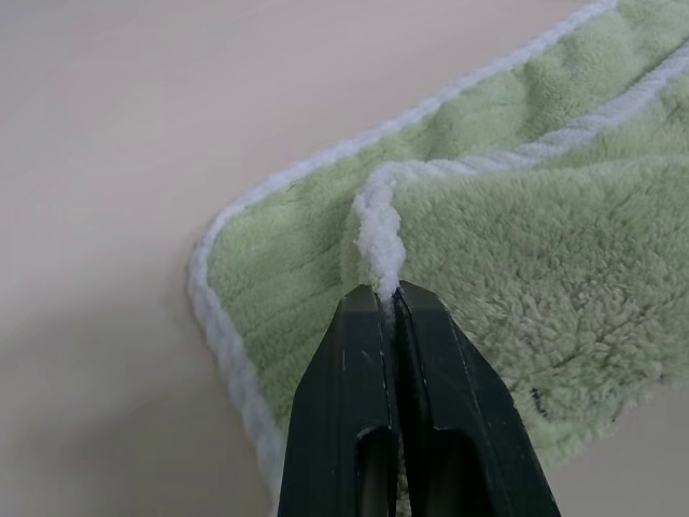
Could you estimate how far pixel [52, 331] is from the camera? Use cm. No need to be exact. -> 14 cm
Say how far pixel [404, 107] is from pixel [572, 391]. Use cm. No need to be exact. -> 11 cm
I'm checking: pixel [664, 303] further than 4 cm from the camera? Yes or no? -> yes
